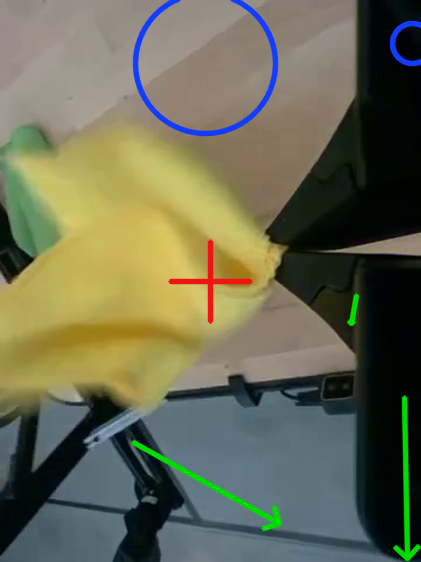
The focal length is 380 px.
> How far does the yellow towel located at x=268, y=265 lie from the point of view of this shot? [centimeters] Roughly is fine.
Around 10cm
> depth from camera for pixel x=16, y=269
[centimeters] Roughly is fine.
Around 64cm
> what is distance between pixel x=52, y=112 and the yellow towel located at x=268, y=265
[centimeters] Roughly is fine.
Around 51cm
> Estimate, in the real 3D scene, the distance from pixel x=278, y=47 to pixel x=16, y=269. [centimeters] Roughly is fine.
Around 52cm
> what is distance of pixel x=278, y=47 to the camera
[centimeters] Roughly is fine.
Around 37cm
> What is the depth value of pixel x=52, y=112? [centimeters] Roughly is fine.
Around 50cm
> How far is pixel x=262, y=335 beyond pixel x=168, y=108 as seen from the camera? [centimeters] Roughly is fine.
Around 9cm
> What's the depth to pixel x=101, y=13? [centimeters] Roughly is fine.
Around 42cm
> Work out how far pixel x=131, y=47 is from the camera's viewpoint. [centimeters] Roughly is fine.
Around 42cm
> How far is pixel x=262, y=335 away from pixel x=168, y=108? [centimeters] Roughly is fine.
Around 31cm
